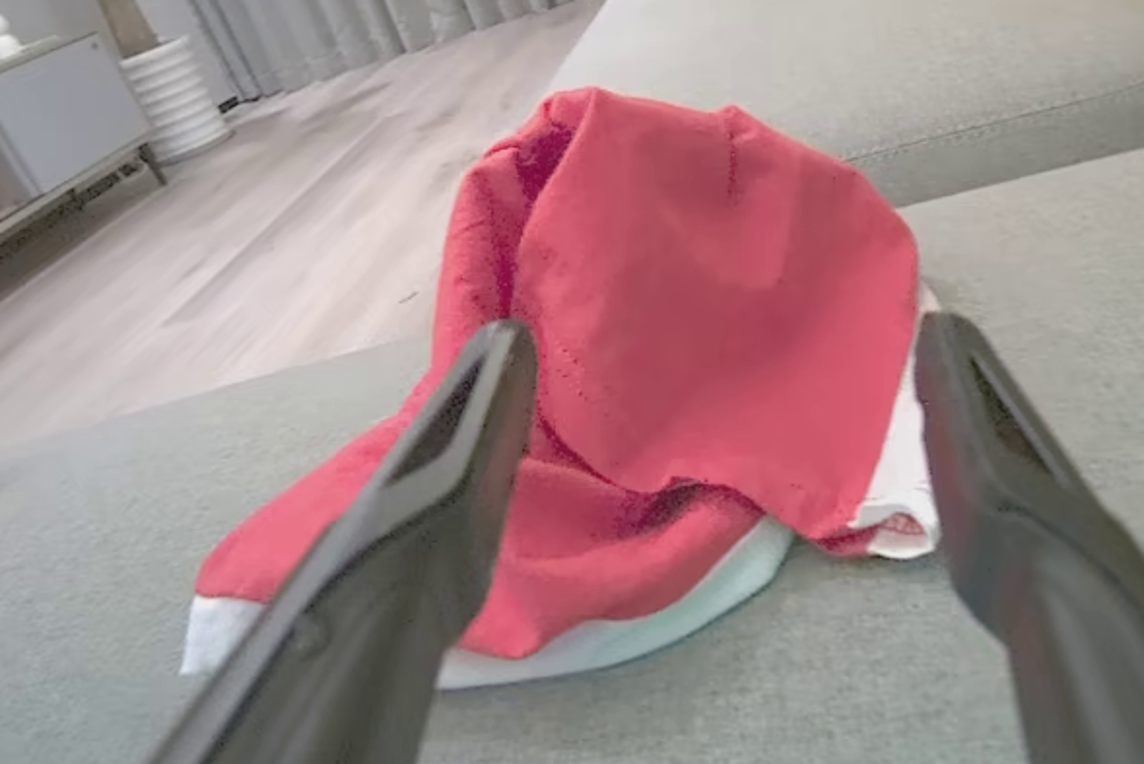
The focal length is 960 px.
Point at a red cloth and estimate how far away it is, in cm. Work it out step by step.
Position in the image: (696, 255)
Edge pixels: (514, 655), (628, 97)
Size in pixels = √((628 − 514)² + (655 − 97)²) = 570 px
Physical size ≈ 14.5 cm
Distance = focal length × physical size ÷ size in pixels = 960 × 14.5 ÷ 570 = 24.4 cm
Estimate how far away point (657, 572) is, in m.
0.219
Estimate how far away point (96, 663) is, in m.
0.294
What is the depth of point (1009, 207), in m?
0.396
